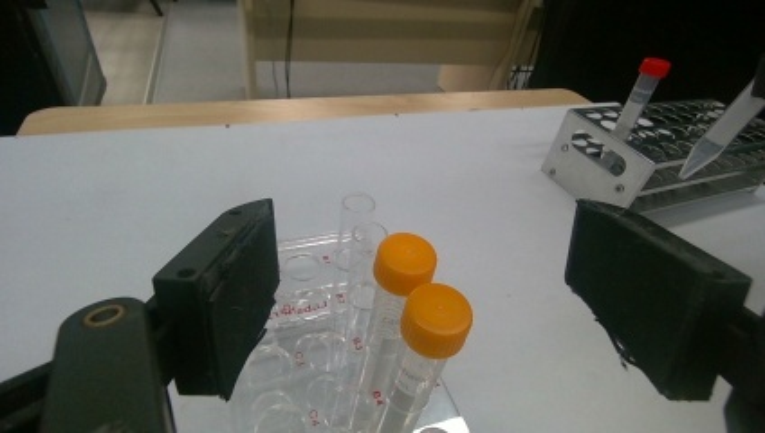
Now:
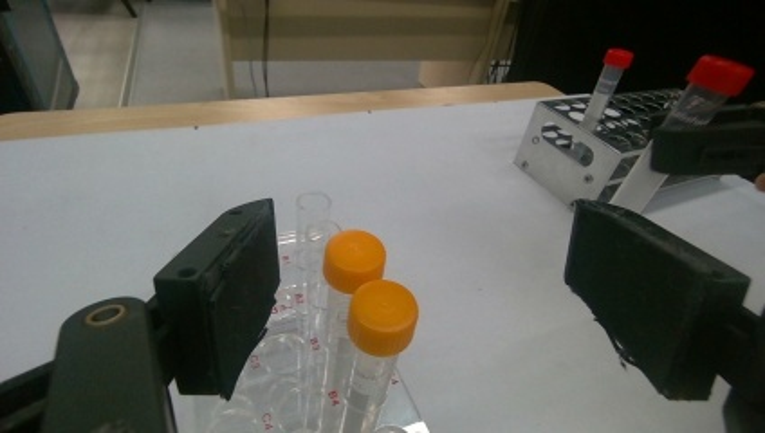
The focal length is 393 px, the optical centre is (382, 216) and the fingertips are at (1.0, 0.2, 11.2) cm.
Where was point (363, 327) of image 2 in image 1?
[419, 329]
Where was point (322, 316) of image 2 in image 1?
[361, 317]
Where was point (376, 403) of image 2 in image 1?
[419, 404]
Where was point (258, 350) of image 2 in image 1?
[302, 347]
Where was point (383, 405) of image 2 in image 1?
[426, 406]
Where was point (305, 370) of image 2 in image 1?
[346, 369]
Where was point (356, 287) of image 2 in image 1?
[410, 289]
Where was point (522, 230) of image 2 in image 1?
[551, 237]
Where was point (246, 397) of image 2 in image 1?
[284, 394]
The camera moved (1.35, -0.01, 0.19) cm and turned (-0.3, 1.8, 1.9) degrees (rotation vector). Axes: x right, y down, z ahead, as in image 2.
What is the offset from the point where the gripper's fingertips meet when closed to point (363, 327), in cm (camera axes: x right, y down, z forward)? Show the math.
Same point in image 1: (419, 329)
Lens distortion: small
Corrected for the turn = (419, 329) rotated by (0.3, -1.8, -1.9) degrees = (410, 325)
Disparity in x = 410 - 363 = 47 px
Pixels from centre = 410 - 382 = 28 px
Depth = (focal length * move right - pixels from centre * move ahead) / disparity = (393 * 1.35 - 28 * 0.19) / 47 = (530.55 - 5.32) / 47 = 525.23 / 47 = 11.2 cm
Right of the camera = (x - centre x) * depth / focal length = (363 - 382) * 11.2 / 393 = -0.5 cm
Down from the camera = (y - centre y) * depth / focal length = (327 - 216) * 11.2 / 393 = 3.2 cm
Offset = (right, down, depth) - fingertips = (-0.5, 3.2, 11.2) - (1.0, 0.2, 11.2) = (-1.5, 3.0, 0.0) cm
Is that point where the fingertips would close? no
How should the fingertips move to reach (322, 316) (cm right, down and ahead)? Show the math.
Same point in image 1: (361, 317)
Lens distortion: small
Corrected for the turn = (361, 317) rotated by (0.3, -1.8, -1.9) degrees = (352, 316)
Disparity in x = 352 - 322 = 30 px
Pixels from centre = 352 - 382 = -30 px
Depth = (focal length * move right - pixels from centre * move ahead) / disparity = (393 * 1.35 - (-30) * 0.19) / 30 = (530.55 - (-5.7)) / 30 = 536.25 / 30 = 17.9 cm
Right of the camera = (x - centre x) * depth / focal length = (322 - 382) * 17.9 / 393 = -2.7 cm
Down from the camera = (y - centre y) * depth / focal length = (316 - 216) * 17.9 / 393 = 4.6 cm
Offset = (right, down, depth) - fingertips = (-2.7, 4.6, 17.9) - (1.0, 0.2, 11.2) = (-3.7, 4.4, 6.7) cm
Is that point where the fingertips would close? no
